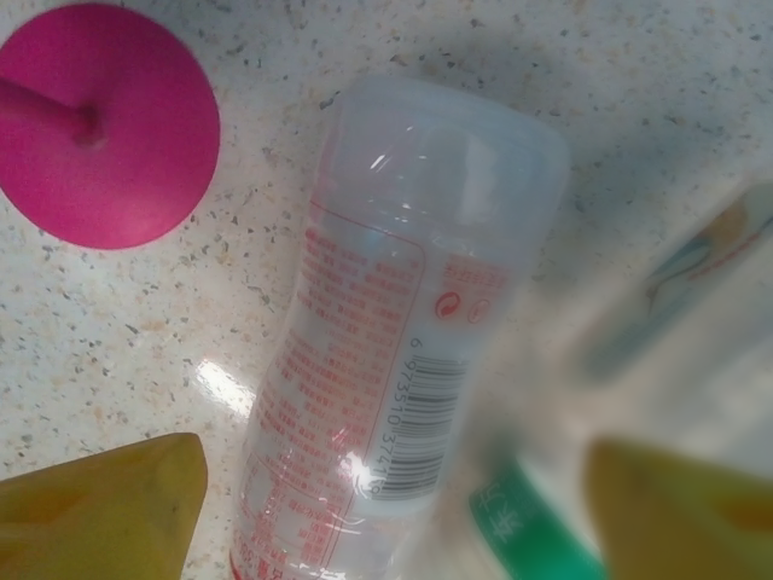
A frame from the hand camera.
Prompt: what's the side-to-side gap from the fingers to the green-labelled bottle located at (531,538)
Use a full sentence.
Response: For the fingers to line up with the green-labelled bottle located at (531,538), the hand should shift 3.5 centimetres to the right.

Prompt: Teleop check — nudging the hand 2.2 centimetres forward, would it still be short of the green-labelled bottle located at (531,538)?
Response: No.

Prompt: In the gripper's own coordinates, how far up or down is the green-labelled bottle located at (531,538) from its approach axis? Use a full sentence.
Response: For the arm to point straight at the green-labelled bottle located at (531,538), its up/down shift in the gripper's own frame is 3.7 centimetres down.

